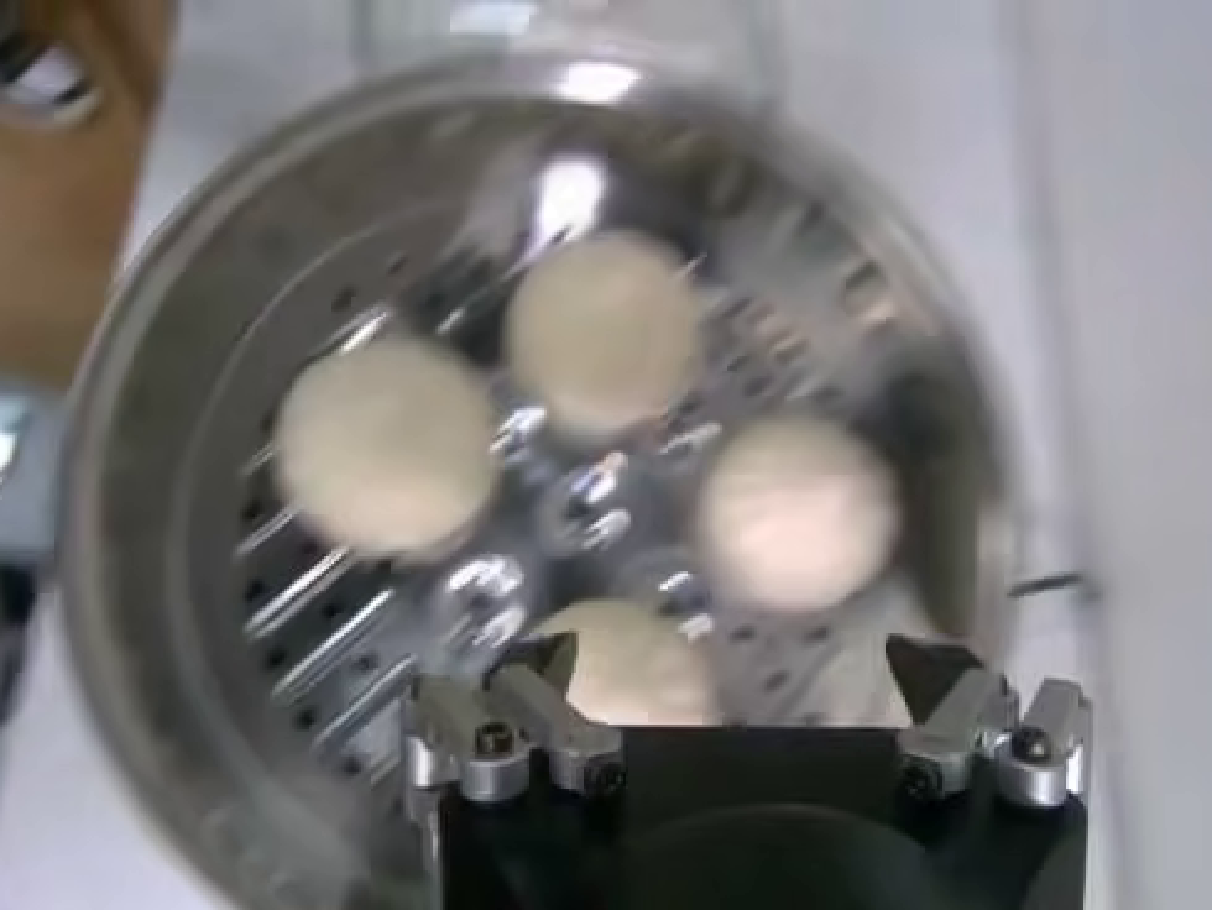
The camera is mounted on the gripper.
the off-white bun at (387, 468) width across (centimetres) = 7.2
